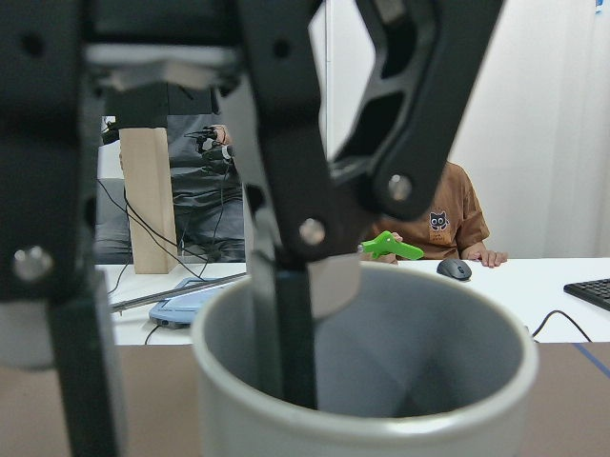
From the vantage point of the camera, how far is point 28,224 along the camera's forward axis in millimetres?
74

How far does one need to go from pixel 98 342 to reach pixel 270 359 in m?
0.04

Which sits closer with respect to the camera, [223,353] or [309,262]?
[309,262]

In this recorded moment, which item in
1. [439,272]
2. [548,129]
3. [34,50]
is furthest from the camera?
[548,129]

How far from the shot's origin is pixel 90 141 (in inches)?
3.06

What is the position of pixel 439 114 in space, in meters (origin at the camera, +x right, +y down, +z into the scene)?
(0.029, -0.024, 0.095)

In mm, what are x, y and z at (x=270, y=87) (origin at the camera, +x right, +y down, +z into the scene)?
(-7, -26, 80)

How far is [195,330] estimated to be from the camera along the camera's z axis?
0.11 m

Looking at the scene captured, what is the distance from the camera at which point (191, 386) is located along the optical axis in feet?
1.67

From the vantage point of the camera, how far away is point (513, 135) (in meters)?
2.40

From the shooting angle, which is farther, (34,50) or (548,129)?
(548,129)

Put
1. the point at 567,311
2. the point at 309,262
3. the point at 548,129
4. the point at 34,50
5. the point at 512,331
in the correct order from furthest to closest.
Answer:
the point at 548,129
the point at 567,311
the point at 512,331
the point at 309,262
the point at 34,50

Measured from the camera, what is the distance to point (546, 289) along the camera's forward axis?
105.0cm

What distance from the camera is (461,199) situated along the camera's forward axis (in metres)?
1.48

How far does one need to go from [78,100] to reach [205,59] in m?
0.02

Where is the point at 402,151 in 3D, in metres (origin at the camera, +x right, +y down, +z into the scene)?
(0.021, -0.016, 0.095)

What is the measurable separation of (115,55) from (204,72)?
0.60 inches

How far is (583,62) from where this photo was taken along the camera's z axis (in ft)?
7.05

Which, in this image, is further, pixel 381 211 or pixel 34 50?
pixel 381 211

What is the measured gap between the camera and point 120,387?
97 mm

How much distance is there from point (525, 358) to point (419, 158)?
5.5 cm

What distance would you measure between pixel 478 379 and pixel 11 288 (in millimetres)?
119

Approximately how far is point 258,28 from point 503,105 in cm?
260.9
